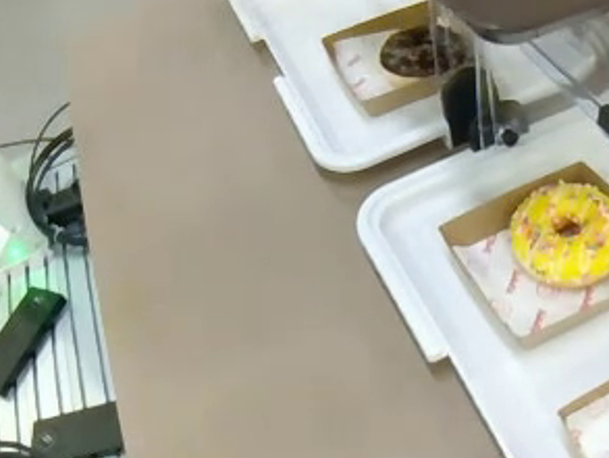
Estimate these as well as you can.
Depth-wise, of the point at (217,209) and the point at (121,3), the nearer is the point at (217,209).
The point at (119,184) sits 809mm from the camera.
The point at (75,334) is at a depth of 887mm.
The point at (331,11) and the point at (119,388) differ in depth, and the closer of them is the point at (119,388).
